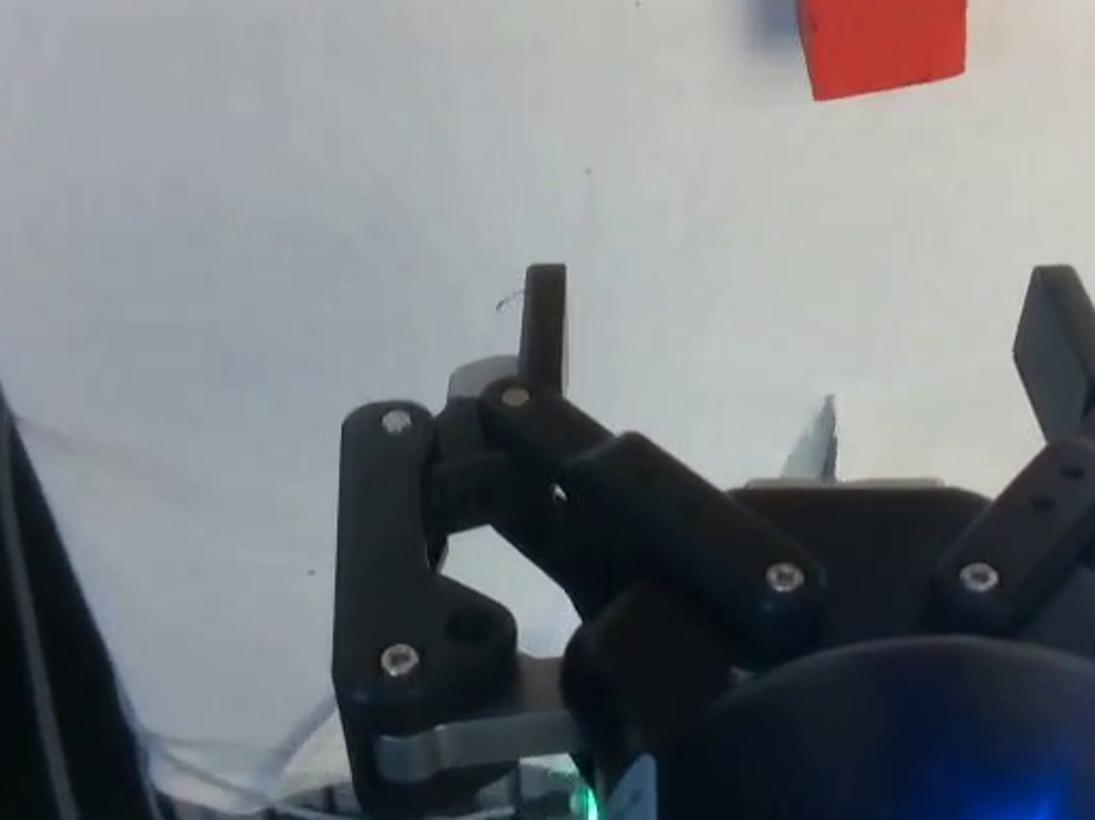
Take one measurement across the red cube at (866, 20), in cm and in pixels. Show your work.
True size ≈ 5.2 cm
Edge pixels: (799, 20), (965, 20)
Apparent size = 965 − 799 = 166 px
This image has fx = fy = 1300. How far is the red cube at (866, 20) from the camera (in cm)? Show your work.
Distance = focal length × true size / apparent size = 1300 × 5.2 / 166 = 40.7 cm
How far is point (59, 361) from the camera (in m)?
0.584
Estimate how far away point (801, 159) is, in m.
0.512
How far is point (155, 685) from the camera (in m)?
0.771
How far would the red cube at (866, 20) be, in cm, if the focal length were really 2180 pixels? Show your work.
Distance = focal length × true size / apparent size = 2180 × 5.2 / 166 = 68.3 cm
